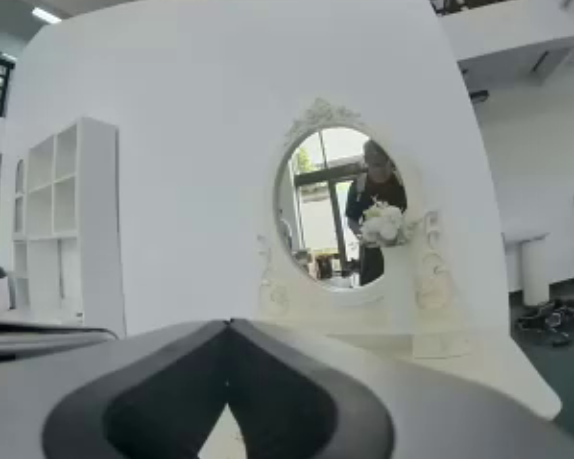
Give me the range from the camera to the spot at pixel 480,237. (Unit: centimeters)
82
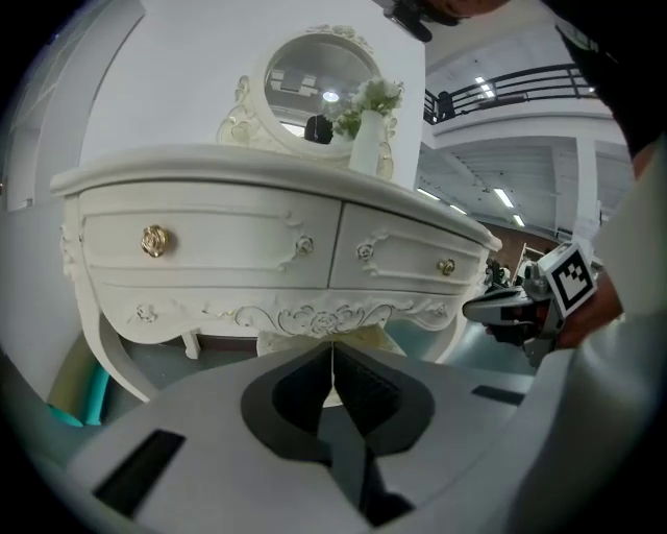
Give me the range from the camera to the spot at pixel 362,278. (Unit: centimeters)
20
